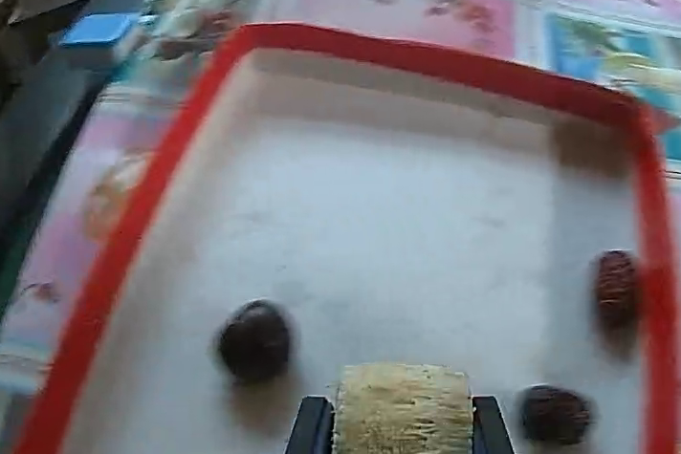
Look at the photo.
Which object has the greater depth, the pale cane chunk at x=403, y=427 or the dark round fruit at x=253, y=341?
the dark round fruit

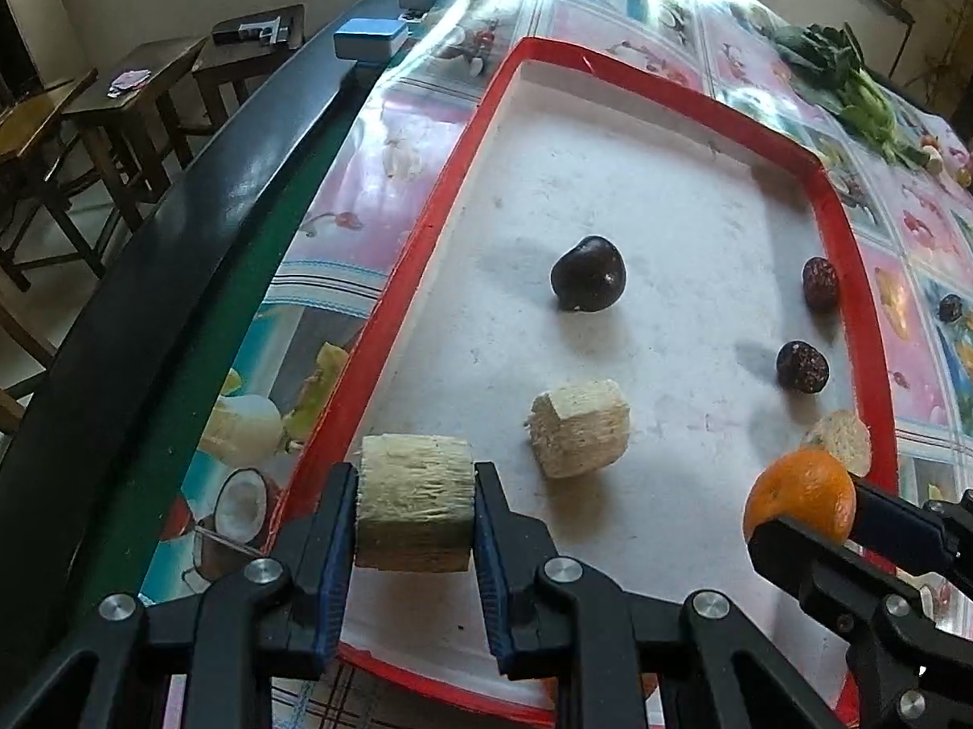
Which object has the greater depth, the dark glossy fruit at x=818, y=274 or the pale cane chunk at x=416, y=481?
the dark glossy fruit

